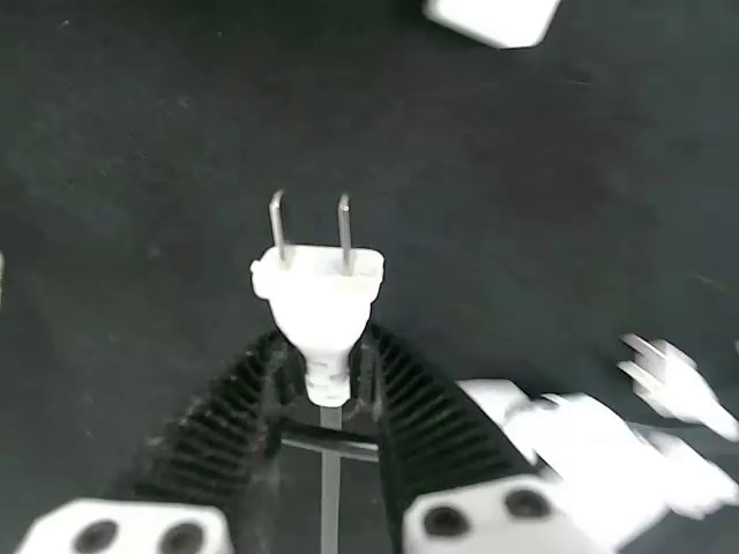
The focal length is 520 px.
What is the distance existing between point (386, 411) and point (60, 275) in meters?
0.166

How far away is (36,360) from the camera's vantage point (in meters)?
0.228

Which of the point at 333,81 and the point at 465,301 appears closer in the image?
the point at 333,81

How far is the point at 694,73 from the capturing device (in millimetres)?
171

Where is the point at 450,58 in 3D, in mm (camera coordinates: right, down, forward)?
(28, -68, 169)

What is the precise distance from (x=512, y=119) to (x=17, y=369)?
0.750 ft

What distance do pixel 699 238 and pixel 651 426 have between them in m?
0.093

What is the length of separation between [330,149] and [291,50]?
0.111 ft

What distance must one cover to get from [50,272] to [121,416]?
7.6 cm

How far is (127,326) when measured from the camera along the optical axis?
0.717 ft

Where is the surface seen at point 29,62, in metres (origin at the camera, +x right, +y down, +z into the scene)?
(-0.109, -0.068, 0.172)

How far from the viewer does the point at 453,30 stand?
0.166 meters

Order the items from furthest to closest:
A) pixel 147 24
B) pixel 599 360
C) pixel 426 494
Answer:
pixel 599 360
pixel 147 24
pixel 426 494

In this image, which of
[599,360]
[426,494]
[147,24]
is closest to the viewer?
[426,494]

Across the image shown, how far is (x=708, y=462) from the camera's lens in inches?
9.85

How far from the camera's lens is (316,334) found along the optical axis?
119 millimetres

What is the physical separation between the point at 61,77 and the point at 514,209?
16.2 centimetres

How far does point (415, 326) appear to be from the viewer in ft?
0.712

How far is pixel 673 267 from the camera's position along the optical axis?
203 millimetres

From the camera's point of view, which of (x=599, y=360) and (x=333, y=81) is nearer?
(x=333, y=81)

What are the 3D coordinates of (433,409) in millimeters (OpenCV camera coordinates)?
(13, 27, 100)

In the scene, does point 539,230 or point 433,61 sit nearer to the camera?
point 433,61

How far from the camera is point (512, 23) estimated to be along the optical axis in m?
0.154
